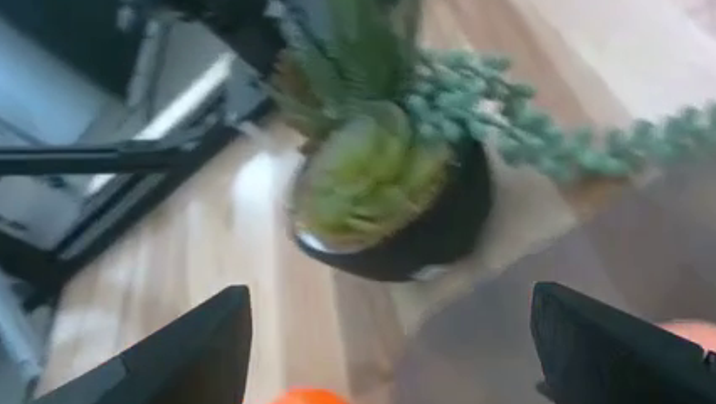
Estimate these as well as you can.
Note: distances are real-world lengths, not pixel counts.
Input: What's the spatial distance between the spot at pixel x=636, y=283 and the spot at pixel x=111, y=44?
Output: The vector from the spot at pixel x=636, y=283 to the spot at pixel x=111, y=44 has a length of 4320 mm.
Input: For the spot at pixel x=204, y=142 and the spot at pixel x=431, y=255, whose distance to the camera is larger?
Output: Between the spot at pixel x=204, y=142 and the spot at pixel x=431, y=255, the object deeper in the scene is the spot at pixel x=204, y=142.
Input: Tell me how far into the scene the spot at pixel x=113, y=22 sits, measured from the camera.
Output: In this image, the depth of the spot at pixel x=113, y=22 is roughly 3888 mm.
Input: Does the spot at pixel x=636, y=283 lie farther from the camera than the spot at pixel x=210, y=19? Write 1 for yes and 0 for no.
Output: 0
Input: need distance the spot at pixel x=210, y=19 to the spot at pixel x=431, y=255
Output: The real-world distance between the spot at pixel x=210, y=19 and the spot at pixel x=431, y=255 is approximately 285 mm.
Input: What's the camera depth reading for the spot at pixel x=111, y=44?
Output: In camera coordinates, the spot at pixel x=111, y=44 has a depth of 3911 mm.
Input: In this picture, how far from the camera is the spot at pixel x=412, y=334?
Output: In this image, the depth of the spot at pixel x=412, y=334 is roughly 263 mm.
